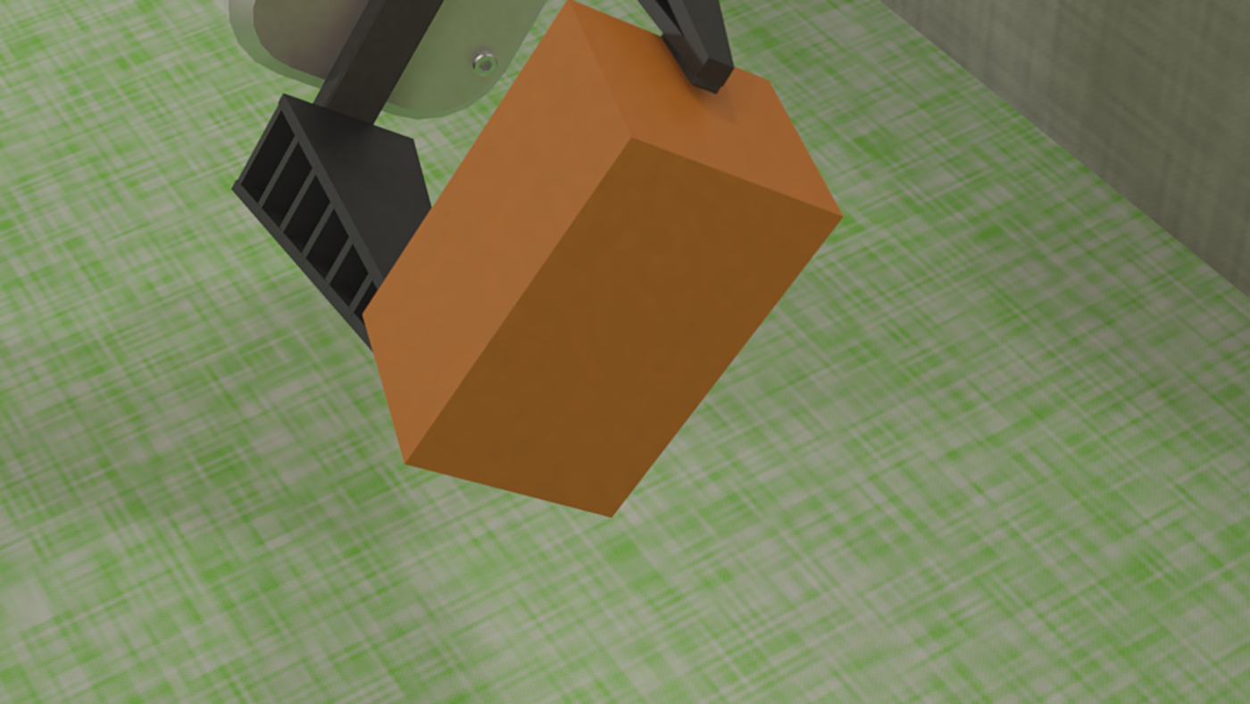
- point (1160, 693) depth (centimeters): 52.1
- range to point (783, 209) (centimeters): 31.4
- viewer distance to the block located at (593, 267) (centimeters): 31.2
